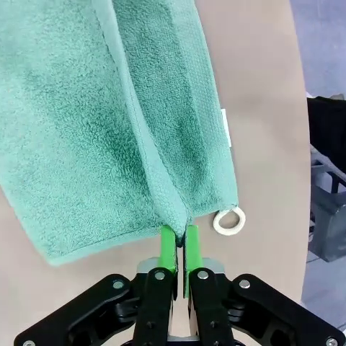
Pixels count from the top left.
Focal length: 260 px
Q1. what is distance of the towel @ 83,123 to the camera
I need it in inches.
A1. 6.8 in

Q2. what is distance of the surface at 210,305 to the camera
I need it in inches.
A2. 3.3 in

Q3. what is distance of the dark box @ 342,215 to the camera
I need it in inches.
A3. 32.5 in

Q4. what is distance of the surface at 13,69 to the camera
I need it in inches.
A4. 6.1 in

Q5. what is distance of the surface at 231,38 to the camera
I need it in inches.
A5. 7.1 in

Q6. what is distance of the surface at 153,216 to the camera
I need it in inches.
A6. 7.6 in

